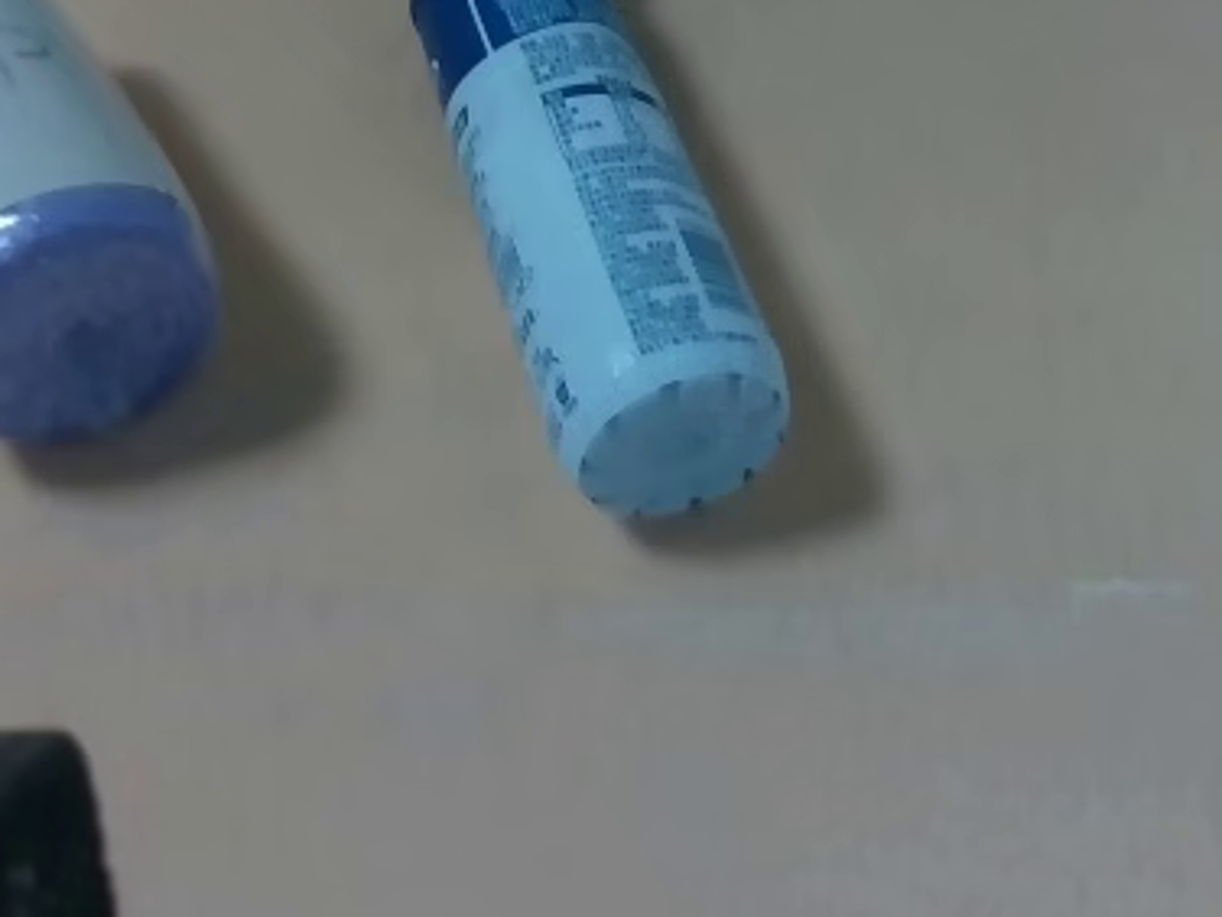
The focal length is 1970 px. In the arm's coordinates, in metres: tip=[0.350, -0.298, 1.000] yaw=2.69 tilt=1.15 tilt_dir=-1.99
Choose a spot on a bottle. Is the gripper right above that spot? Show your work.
Bottle: at (645, 343)
Going straight down, the gripper lands: below the picture
Error right in the picture ≈ -0.036 m
Error up in the picture ≈ 0.203 m
Picture right, in the arm's axes = (cos(yaw), sin(yaw)) = (cos(2.69), sin(2.69)) = (-0.900, 0.436)
Picture up, in the arm's axes = (-sin(yaw), cos(yaw)) = (-0.436, -0.900)
Move = error right · picture right + error up · picture up = -0.036 · (-0.900, 0.436) + 0.203 · (-0.436, -0.900) = (-0.056, -0.198) m
Goal = tip + move = (0.350, -0.298) + (-0.056, -0.198) = (0.294, -0.496) m
Distance to move = √((-0.056)² + (-0.198)²) = 0.206 m
Lined up (within 0.02 m)? 0.206 ≥ 0.02, so no
